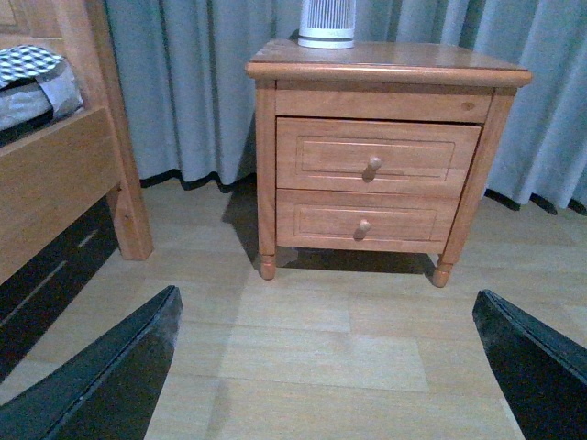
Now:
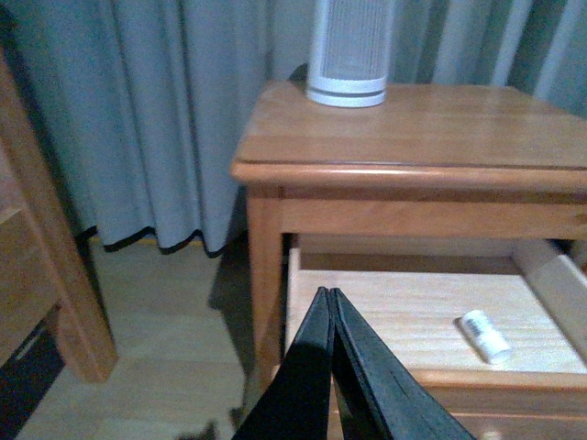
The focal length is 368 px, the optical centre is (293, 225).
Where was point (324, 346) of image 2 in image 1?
on the gripper
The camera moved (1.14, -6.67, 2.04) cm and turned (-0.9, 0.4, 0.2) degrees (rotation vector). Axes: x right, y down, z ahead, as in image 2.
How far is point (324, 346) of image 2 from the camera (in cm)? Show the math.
In image 1: it moves with the camera, so can't triangulate
Estimated depth: about 7.6 cm
